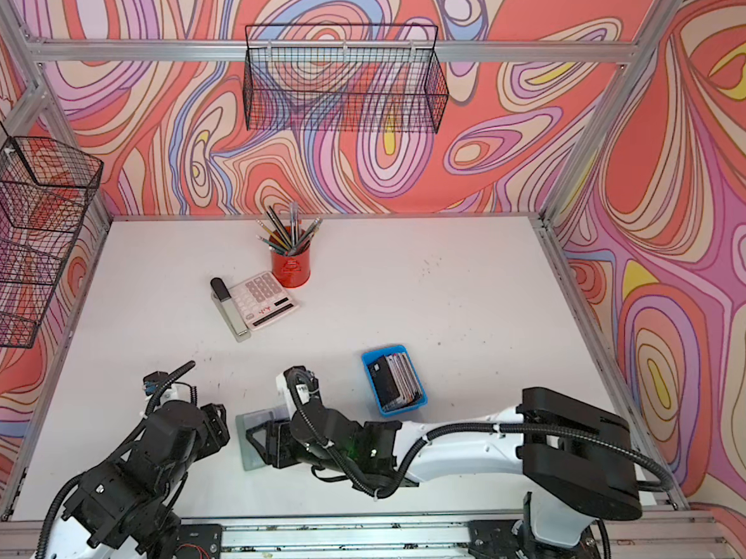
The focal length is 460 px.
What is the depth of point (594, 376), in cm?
96.1
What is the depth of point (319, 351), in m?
0.997
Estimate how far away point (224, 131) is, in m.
1.090
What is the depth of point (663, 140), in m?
0.878
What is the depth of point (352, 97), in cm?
104.0
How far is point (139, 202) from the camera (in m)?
1.246
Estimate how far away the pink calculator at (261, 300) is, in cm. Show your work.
Real size ≈ 11.7 cm
Opposite edges: (238, 311), (284, 288)
Apparent size = √((284 - 238)² + (311 - 288)²) = 51 px
Distance from the camera = focal length · real size / apparent size = 460 · 11.7 / 51 = 105.5 cm
